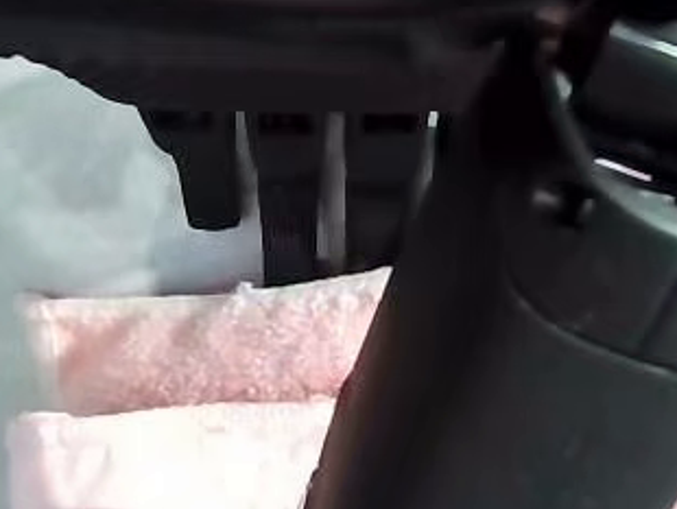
If I'm looking through this camera, how far away is point 367,420?
The camera is 7.2 cm from point 367,420.
If I'm looking through this camera, how far away is point 431,64?
The camera is 6.4 cm from point 431,64.
If I'm looking through this camera, how far away is point 466,108?
The camera is 6.8 cm from point 466,108.
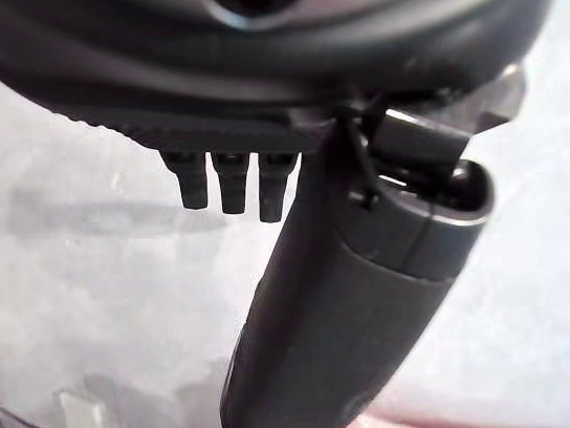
If I'm looking through this camera, how far away is point 139,165?
The camera is 29.1 cm from point 139,165.
If I'm looking through this camera, how far away is point 315,60?
The camera is 4.4 cm from point 315,60.
If I'm looking through this camera, how far away is point 310,120?
The camera is 5.6 cm from point 310,120.
